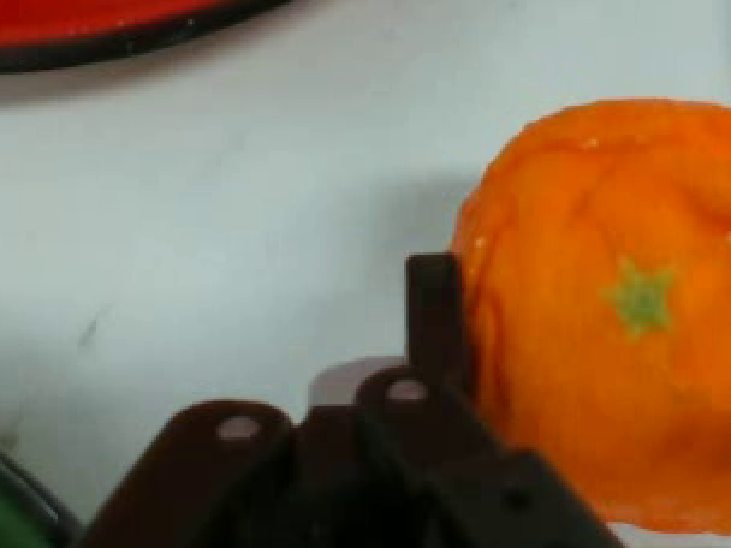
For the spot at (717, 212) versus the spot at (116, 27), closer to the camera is the spot at (717, 212).
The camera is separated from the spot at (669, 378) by 168mm.
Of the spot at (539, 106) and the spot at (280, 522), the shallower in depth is the spot at (280, 522).
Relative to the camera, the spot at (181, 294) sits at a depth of 274mm.
